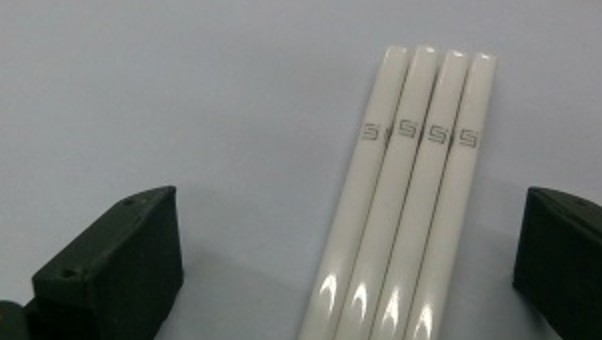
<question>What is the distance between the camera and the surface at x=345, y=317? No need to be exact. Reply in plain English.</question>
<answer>Close to 91 mm.</answer>
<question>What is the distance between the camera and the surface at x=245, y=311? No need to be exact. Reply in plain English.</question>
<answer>Close to 97 mm.</answer>
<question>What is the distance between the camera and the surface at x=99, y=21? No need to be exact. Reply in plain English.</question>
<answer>Close to 144 mm.</answer>
